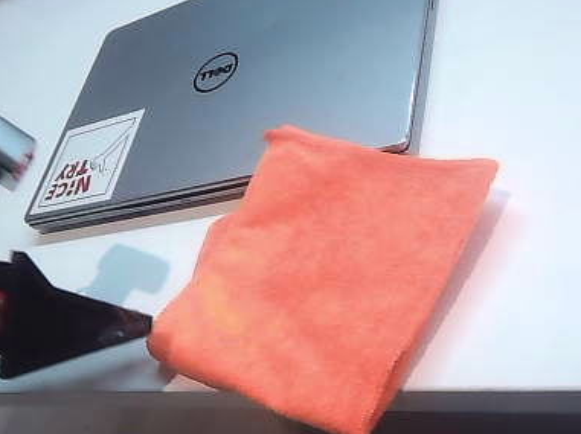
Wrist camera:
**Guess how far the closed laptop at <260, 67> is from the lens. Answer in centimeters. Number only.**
51.0

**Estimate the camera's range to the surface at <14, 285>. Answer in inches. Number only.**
13.0

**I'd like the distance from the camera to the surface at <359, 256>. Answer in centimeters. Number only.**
36.8

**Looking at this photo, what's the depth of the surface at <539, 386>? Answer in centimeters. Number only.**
29.9

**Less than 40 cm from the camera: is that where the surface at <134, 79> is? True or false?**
false

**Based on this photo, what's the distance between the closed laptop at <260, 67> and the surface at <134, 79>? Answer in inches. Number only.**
5.5

